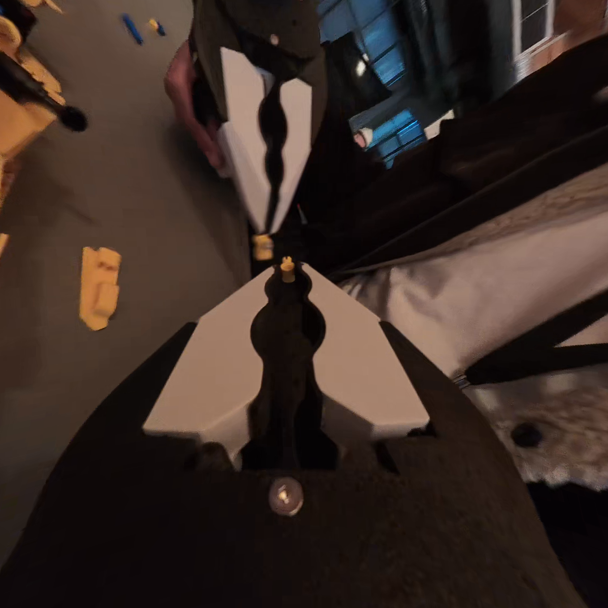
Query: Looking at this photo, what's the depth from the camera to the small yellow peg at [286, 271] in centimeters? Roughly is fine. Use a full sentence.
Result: In this image, the depth of the small yellow peg at [286, 271] is roughly 14 cm.
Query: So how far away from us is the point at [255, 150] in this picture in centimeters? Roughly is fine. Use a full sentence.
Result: The distance from the camera to the point at [255, 150] is 17 cm.
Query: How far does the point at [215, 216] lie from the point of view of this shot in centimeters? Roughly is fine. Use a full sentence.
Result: The point at [215, 216] lies at roughly 24 cm from the camera.
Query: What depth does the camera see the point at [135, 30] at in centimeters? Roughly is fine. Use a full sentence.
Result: From the lens, the point at [135, 30] is about 24 cm away.
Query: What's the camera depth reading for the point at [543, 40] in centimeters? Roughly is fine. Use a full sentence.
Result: The point at [543, 40] has a depth from the camera of 292 cm.
